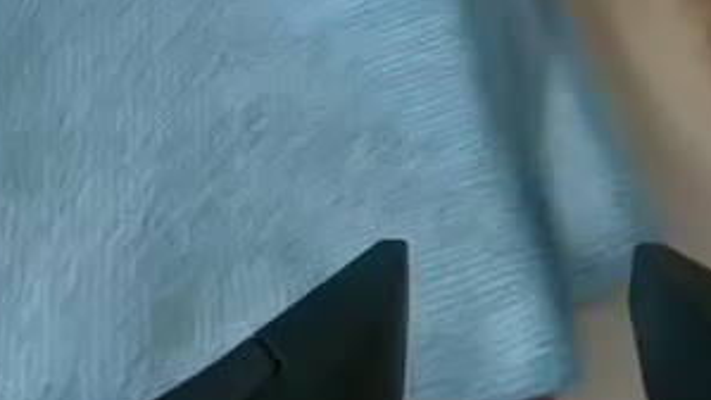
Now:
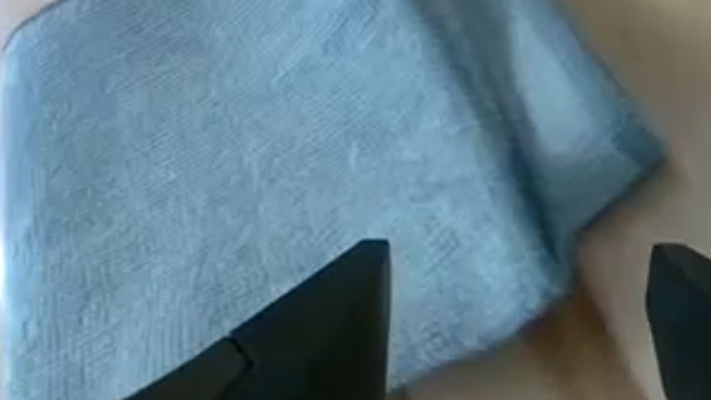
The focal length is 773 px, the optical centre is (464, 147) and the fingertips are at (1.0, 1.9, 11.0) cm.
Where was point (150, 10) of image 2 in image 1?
out of view
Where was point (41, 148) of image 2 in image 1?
out of view
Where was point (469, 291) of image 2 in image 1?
[478, 347]
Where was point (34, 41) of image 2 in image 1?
out of view
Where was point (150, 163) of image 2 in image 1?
[103, 53]
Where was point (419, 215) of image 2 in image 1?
[429, 246]
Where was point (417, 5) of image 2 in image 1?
[468, 24]
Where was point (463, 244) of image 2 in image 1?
[476, 297]
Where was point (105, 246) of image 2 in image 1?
[25, 134]
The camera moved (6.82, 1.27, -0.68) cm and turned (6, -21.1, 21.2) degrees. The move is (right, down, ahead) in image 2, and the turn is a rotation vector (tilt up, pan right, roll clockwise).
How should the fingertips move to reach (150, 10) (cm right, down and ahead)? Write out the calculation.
Match in image 1: out of view, so can't triangulate
Estimated depth ≈ 21.8 cm
Right of the camera = (x - centre x) * depth / focal length = (150 - 464) * 21.8 / 773 = -8.9 cm
Down from the camera = (y - centre y) * depth / focal length = (10 - 147) * 21.8 / 773 = -3.9 cm
From the fingertips = (right, down, depth) - fingertips = (-8.9, -3.9, 21.8) - (1.0, 1.9, 11.0) = (-9.9, -5.8, 10.8) cm
Would closing now pinch that exact spot? no
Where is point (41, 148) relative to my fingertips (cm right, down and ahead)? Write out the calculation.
Match in image 1: out of view, so can't triangulate
Estimated depth ≈ 20.7 cm
Right of the camera = (x - centre x) * depth / focal length = (41 - 464) * 20.7 / 773 = -11.3 cm
Down from the camera = (y - centre y) * depth / focal length = (148 - 147) * 20.7 / 773 = 0.0 cm
From the fingertips = (right, down, depth) - fingertips = (-11.3, 0.0, 20.7) - (1.0, 1.9, 11.0) = (-12.3, -1.9, 9.7) cm
Would closing now pinch that exact spot? no
